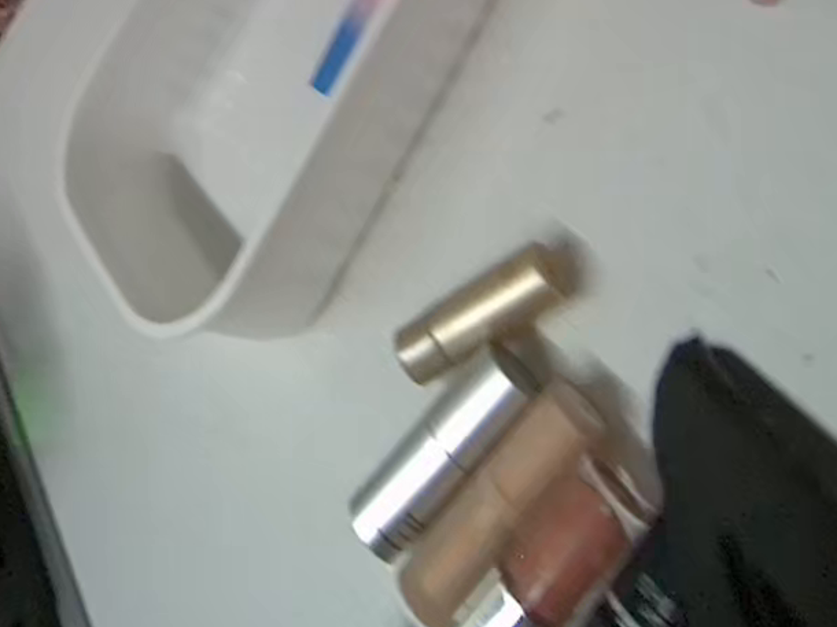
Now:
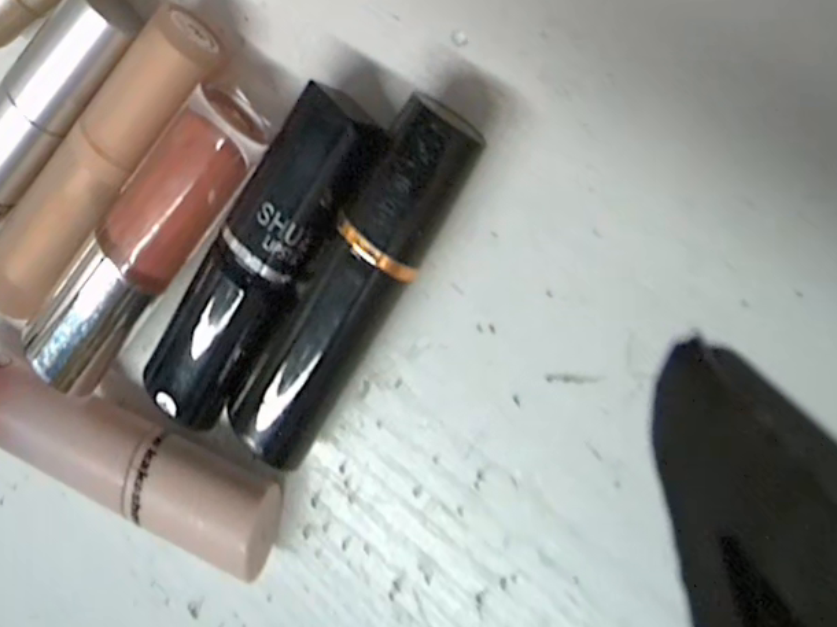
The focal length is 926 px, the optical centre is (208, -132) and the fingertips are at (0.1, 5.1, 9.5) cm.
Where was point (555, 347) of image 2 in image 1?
out of view
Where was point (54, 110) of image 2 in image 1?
[465, 449]
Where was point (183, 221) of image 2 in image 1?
[573, 574]
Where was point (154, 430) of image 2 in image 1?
out of view
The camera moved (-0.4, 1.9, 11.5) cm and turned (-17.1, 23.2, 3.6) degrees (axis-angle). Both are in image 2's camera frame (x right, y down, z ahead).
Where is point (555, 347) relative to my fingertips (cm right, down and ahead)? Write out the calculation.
In image 1: out of view, so can't triangulate
Depth ≈ 19.1 cm
Right of the camera ≈ 7.2 cm
Down from the camera ≈ 9.2 cm
From the fingertips = (right, down, depth) − fingertips = (7.2, 9.2, 19.1) − (0.1, 5.1, 9.5) = (7.1, 4.1, 9.6) cm
Between the fingers? no
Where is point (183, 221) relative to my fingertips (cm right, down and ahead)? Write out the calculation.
In image 1: (573, 574)
Lens distortion: small, but non-square pixels can throw off triangulation
Depth ≈ 21.5 cm
Right of the camera ≈ -0.6 cm
Down from the camera ≈ 7.7 cm
From the fingertips = (right, down, depth) − fingertips = (-0.6, 7.7, 21.5) − (0.1, 5.1, 9.5) = (-0.7, 2.6, 12.0) cm
Between the fingers? no
